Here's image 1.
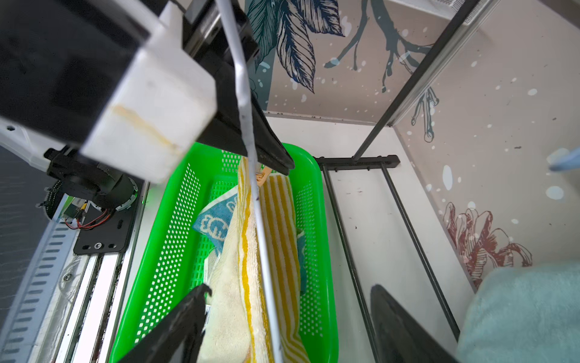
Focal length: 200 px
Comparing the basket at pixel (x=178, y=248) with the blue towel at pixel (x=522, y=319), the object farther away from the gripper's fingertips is the blue towel.
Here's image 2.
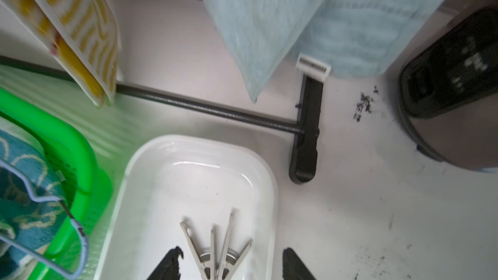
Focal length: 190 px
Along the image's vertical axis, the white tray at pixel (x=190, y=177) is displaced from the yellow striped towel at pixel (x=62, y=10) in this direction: down.
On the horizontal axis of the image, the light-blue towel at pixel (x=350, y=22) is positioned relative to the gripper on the right.
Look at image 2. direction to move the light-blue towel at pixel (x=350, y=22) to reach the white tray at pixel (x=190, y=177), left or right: left
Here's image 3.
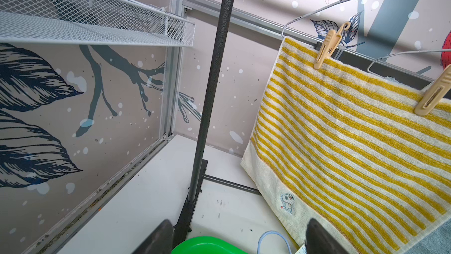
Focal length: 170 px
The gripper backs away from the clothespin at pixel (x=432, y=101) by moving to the left.
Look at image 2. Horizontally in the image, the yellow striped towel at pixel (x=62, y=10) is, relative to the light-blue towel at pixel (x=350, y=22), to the left.
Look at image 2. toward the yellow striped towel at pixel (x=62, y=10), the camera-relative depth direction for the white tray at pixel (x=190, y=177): closer
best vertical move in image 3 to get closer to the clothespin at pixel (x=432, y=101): up
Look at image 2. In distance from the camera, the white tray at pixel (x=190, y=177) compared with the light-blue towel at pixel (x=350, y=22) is farther.
